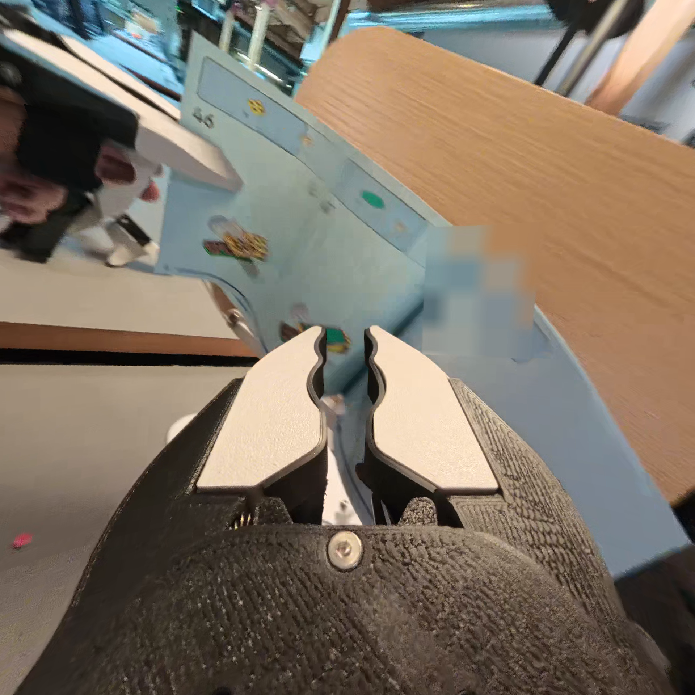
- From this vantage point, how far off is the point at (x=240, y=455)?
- 69 mm
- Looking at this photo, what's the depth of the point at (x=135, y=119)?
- 124 mm
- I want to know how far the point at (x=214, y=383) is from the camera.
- 376 mm
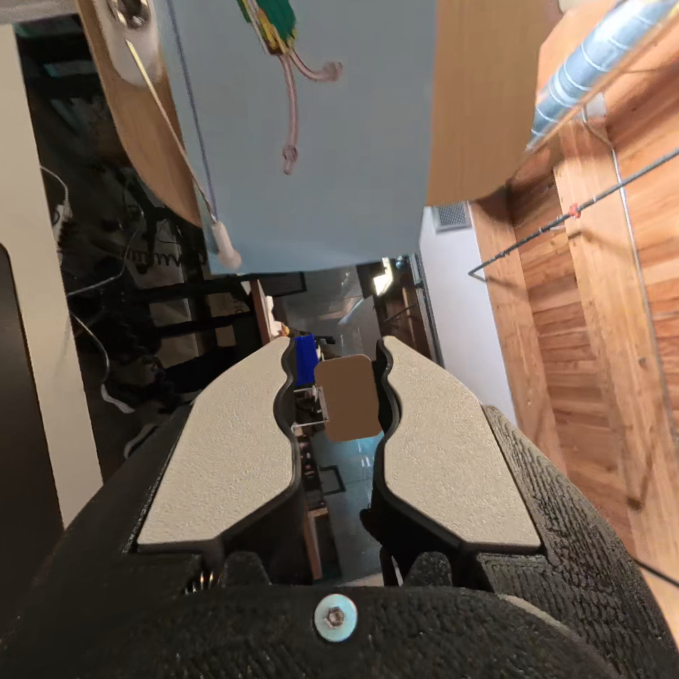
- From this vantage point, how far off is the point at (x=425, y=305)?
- 3923 mm
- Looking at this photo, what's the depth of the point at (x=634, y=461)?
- 2542 mm
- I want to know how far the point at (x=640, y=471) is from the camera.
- 2538 mm
